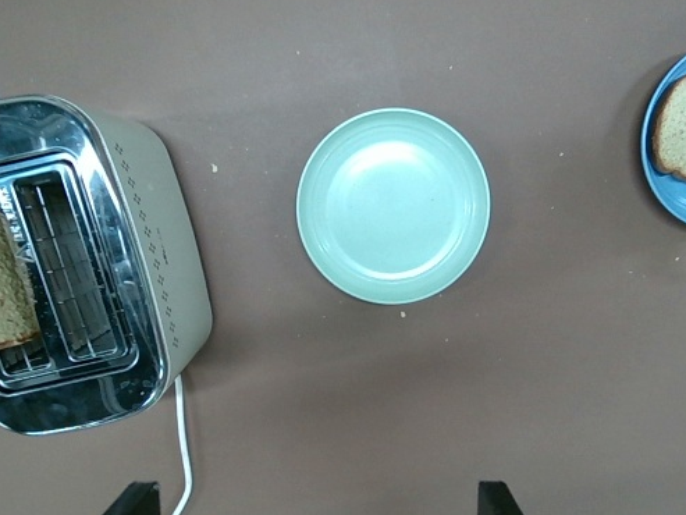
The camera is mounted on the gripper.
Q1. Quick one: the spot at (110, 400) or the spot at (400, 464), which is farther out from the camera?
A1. The farther one is the spot at (400, 464).

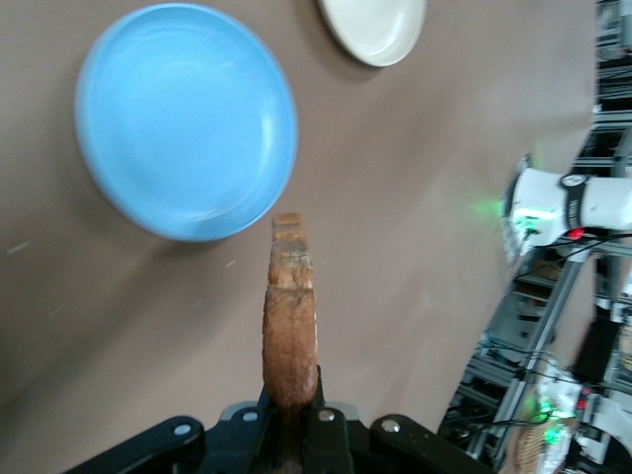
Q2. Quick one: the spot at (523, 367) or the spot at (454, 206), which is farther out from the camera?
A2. The farther one is the spot at (523, 367).

